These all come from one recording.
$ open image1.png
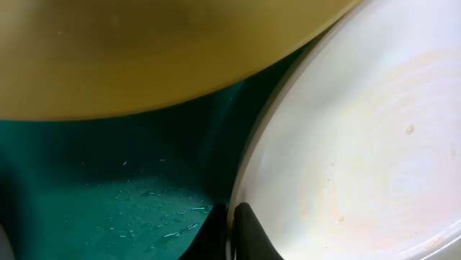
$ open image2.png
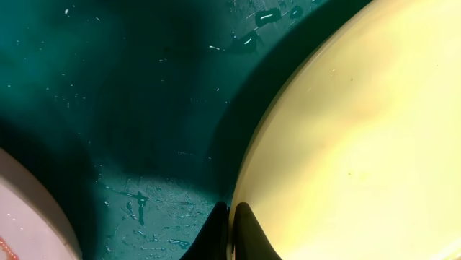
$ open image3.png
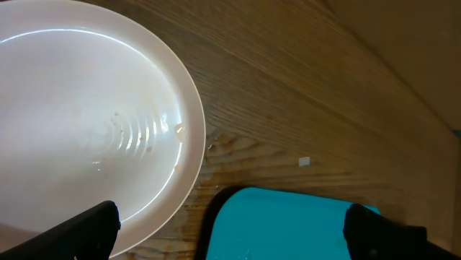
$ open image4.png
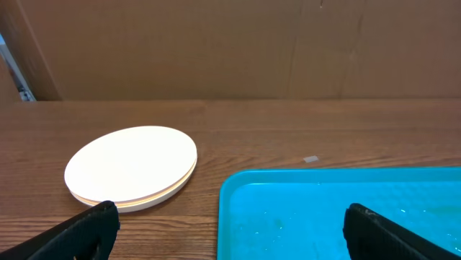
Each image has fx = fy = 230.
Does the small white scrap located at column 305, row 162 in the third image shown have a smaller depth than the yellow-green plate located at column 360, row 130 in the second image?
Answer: no
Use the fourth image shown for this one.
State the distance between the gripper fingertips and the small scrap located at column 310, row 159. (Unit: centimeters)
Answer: 33.3 cm
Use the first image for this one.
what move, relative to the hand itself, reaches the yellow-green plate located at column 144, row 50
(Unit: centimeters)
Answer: left 2.4 cm / up 6.3 cm / back 0.1 cm
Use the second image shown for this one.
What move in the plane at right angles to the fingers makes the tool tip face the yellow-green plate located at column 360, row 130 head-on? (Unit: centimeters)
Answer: right 5.6 cm / up 2.9 cm
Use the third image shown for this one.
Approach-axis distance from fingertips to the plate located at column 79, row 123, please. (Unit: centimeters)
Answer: 9.7 cm
